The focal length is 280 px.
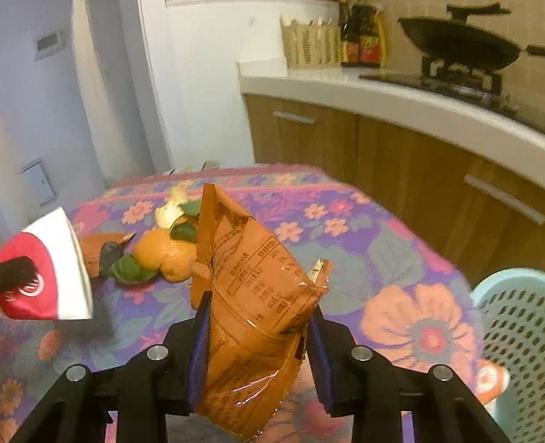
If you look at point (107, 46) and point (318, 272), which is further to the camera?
point (107, 46)

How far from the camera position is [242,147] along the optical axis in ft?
2.694

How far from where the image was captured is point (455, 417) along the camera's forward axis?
4.6 cm

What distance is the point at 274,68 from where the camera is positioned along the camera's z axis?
742 millimetres

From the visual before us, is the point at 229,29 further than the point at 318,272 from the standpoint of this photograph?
Yes

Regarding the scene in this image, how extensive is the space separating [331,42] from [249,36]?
0.252 meters

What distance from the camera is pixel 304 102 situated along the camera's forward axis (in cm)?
55.6

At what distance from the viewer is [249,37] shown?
66.3 centimetres

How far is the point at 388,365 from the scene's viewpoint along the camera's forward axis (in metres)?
0.070

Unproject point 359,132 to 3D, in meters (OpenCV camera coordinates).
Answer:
(0.163, -0.166, 0.486)

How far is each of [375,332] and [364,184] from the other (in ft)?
1.328

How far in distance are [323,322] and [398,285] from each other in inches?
5.68

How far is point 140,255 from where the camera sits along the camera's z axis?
233 mm

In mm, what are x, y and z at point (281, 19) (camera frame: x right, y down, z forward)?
(36, -613, 682)

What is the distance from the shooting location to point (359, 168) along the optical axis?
0.530 metres

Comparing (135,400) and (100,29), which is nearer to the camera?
(135,400)

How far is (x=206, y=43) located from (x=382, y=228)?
64.6cm

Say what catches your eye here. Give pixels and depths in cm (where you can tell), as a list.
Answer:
- cup [50, 275]: 14.0 cm
- black wok [460, 45]: 38.3 cm
- kitchen counter [420, 94]: 37.1 cm
- crumpled orange snack packet [258, 284]: 9.7 cm
- light blue perforated basket [542, 374]
